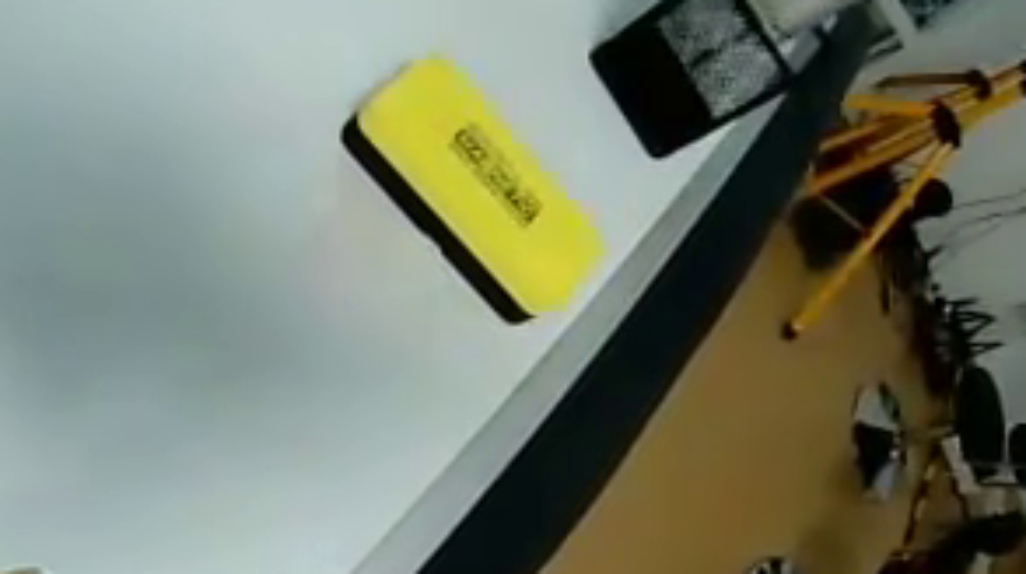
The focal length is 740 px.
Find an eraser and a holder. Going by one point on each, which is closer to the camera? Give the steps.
Eraser: pixel (474, 190), depth ≈ 28.0 cm
Holder: pixel (684, 61), depth ≈ 35.9 cm
Comparison: 28.0 < 35.9
Closer: eraser
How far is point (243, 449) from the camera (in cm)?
22.8
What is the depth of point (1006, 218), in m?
2.153
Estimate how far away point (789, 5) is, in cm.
31.0
